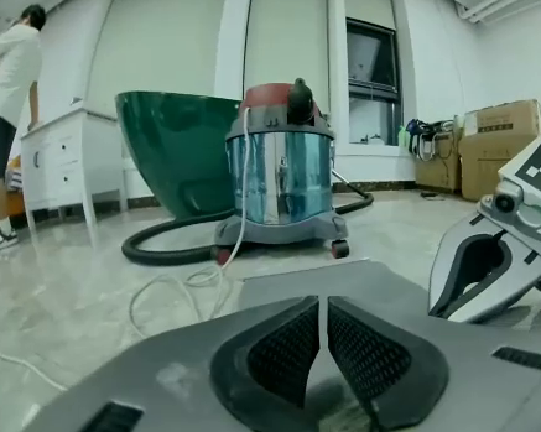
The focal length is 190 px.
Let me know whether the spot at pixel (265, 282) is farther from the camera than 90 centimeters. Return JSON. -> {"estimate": false}
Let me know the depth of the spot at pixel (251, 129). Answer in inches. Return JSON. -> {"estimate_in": 16.7}
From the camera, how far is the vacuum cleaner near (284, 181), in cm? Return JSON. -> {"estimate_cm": 44.0}
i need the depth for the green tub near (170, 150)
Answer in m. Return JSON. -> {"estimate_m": 0.819}
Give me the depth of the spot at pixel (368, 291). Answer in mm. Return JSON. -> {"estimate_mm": 288}
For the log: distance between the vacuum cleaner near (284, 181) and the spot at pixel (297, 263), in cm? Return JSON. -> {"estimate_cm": 20.1}
